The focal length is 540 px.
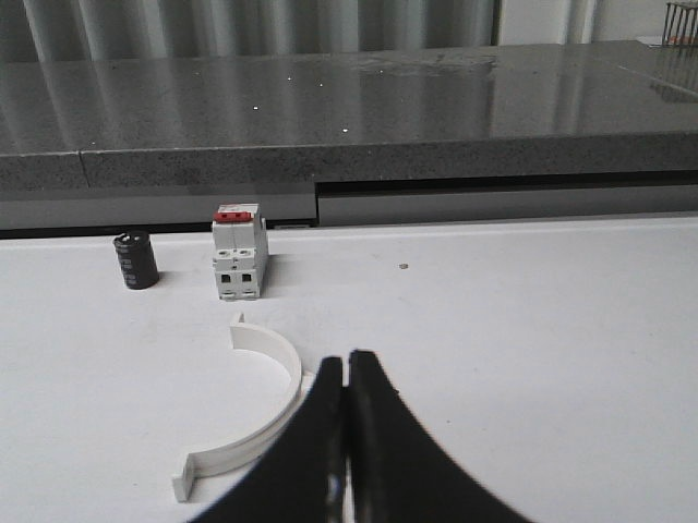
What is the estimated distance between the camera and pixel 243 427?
0.343 metres

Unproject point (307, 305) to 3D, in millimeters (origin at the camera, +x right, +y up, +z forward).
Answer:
(-33, -48, 457)

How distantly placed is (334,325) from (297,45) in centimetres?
73.5

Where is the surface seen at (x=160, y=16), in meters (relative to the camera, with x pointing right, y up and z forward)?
(-0.333, 0.419, 0.977)

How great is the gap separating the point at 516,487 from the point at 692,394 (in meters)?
0.147

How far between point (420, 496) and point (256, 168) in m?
0.495

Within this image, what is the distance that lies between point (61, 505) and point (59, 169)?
0.351m

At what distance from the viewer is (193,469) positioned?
30.6 centimetres

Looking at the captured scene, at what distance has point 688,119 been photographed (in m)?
0.562

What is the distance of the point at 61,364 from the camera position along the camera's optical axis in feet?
1.325

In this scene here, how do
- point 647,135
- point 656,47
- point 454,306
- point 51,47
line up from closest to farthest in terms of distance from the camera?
point 454,306 < point 647,135 < point 656,47 < point 51,47

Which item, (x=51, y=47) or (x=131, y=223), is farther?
(x=51, y=47)

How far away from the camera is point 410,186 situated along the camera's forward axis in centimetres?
57.5

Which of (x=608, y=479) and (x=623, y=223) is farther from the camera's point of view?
(x=623, y=223)

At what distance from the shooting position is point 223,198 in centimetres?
56.6

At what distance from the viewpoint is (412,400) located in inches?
14.02

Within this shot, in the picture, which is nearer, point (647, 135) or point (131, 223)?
point (647, 135)

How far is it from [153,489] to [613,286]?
38.9 centimetres

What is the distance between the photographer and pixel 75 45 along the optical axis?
1029mm

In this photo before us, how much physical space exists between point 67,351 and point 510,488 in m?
0.333

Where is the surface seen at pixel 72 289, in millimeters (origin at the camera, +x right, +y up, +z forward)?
(-254, -38, 503)

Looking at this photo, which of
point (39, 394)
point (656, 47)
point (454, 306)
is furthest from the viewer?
point (656, 47)

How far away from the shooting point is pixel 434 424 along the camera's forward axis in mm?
337
